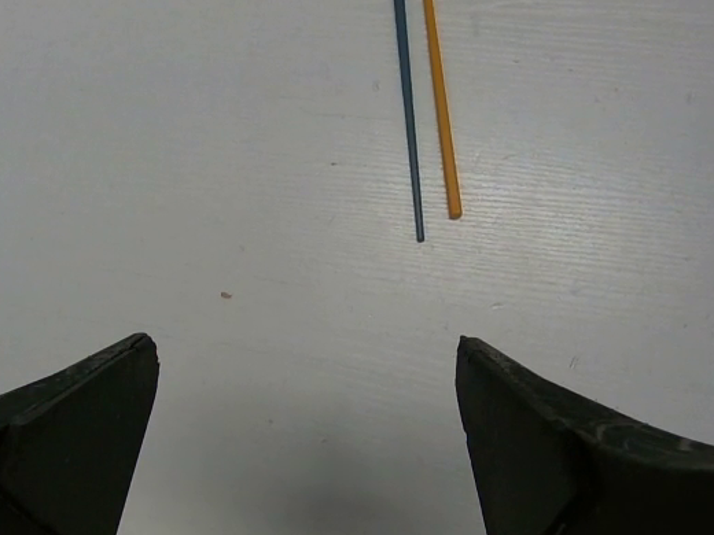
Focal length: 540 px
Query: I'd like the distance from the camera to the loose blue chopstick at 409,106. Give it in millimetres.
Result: It's 313 mm away.
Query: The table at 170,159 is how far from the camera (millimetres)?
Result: That's 334 mm.
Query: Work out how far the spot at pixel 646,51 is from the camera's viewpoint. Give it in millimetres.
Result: The camera is 299 mm from the spot at pixel 646,51.
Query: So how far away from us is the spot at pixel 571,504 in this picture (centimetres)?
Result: Roughly 7.9 cm.
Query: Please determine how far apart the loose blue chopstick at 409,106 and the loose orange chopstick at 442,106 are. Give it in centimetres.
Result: About 1.8 cm apart.
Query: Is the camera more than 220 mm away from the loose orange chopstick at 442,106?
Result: Yes.
